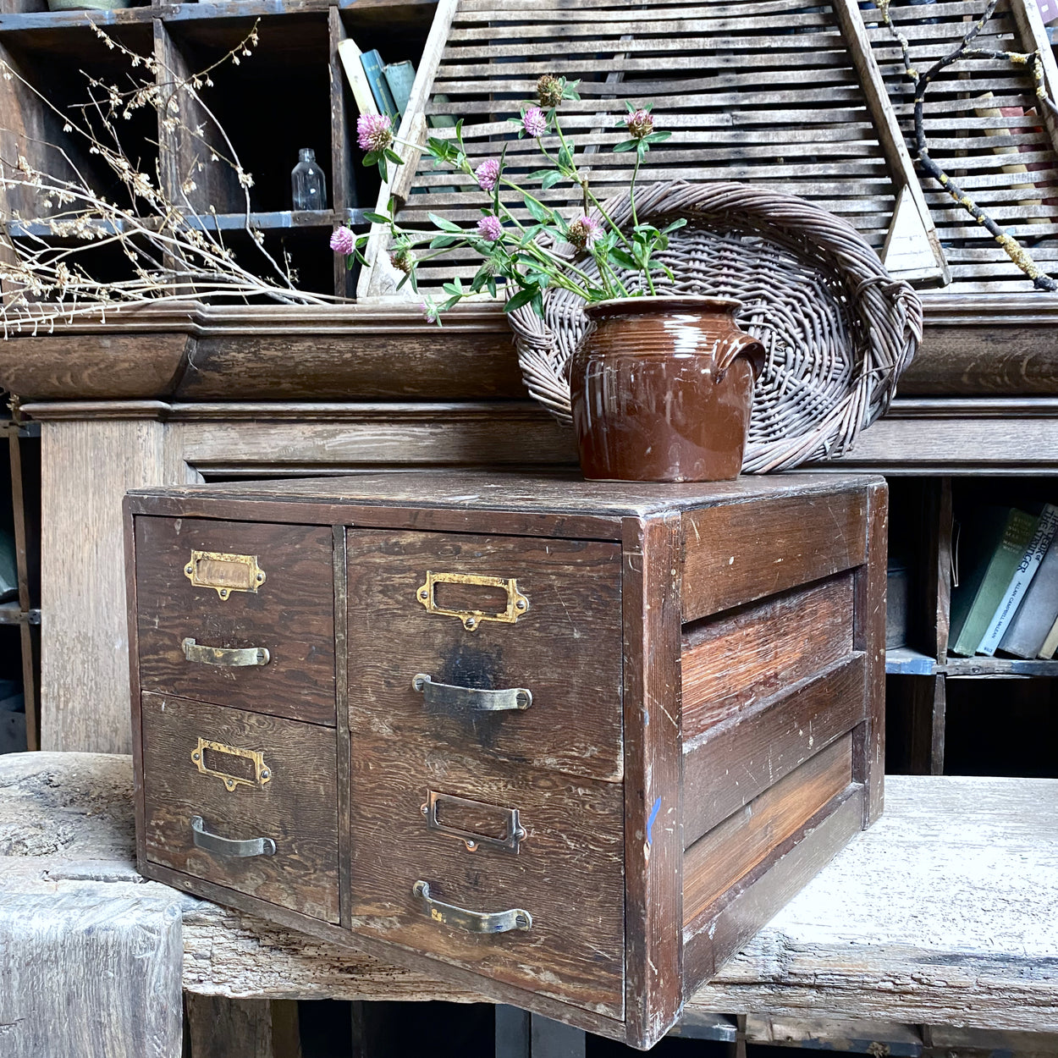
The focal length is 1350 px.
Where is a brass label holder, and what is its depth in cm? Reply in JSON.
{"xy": [474, 614], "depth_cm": 103.7}
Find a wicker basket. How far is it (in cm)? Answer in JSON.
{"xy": [783, 309], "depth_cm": 143.4}
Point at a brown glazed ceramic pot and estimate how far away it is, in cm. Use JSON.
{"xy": [663, 389], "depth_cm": 120.5}
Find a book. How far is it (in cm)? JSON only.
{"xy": [985, 571], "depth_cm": 182.6}
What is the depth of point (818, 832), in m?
1.253
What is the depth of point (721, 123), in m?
1.771
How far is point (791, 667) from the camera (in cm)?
121.0
